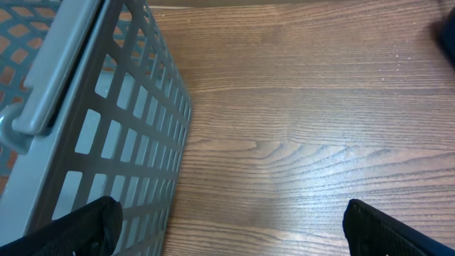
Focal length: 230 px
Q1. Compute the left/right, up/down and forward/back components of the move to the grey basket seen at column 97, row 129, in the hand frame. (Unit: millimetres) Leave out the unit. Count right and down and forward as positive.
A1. (-77, -12, 52)

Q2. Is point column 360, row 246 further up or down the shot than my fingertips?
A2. down

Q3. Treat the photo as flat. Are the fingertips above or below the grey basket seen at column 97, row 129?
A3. below

